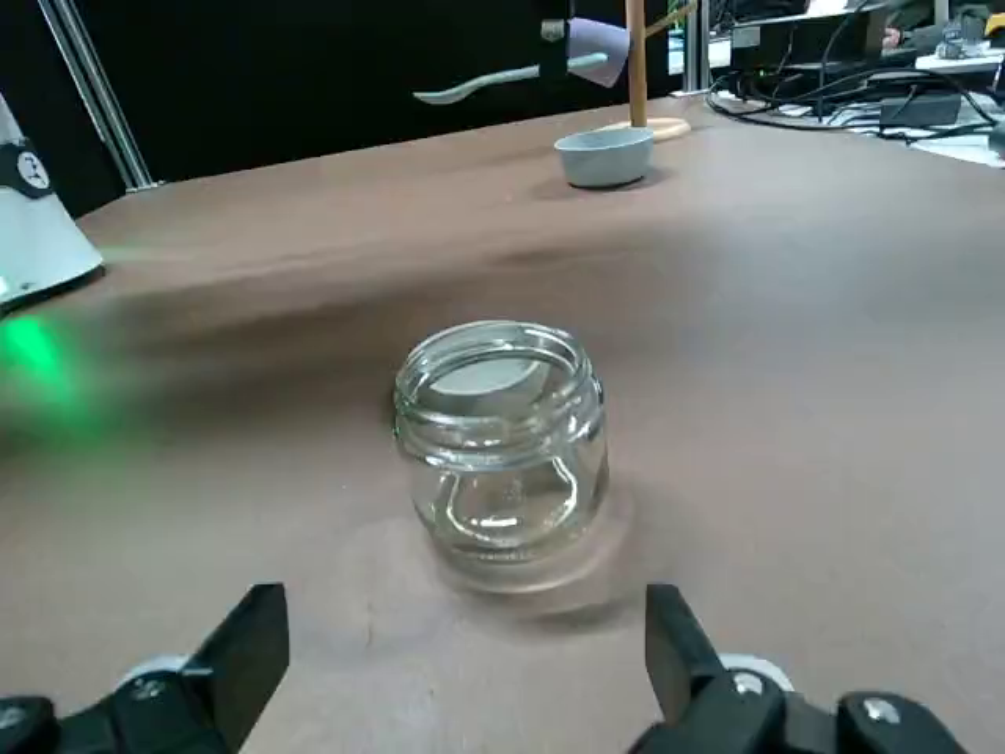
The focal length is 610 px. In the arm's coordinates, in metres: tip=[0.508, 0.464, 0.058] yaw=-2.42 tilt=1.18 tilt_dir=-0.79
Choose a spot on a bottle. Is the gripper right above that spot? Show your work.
Bottle: pixel (500, 450)
Where the gripper would land: (503, 721)
Offset right in the image ≈ 0.004 m
Offset up in the image ≈ 0.082 m
Image right, in the arm's axes = (cos(yaw), sin(yaw)) = (cos(-2.42), sin(-2.42)) = (-0.751, -0.661)
Image up, in the arm's axes = (-sin(yaw), cos(yaw)) = (0.661, -0.751)
Move = offset right × image right + offset up × image up = 0.004 × (-0.751, -0.661) + 0.082 × (0.661, -0.751) = (0.051, -0.064) m
Goal = tip + move = (0.508, 0.464) + (0.051, -0.064) = (0.559, 0.400) m
Distance to move = √(0.051² + (-0.064)²) = 0.082 m
Lined up (within 0.02 m)? 0.082 ≥ 0.02, so no
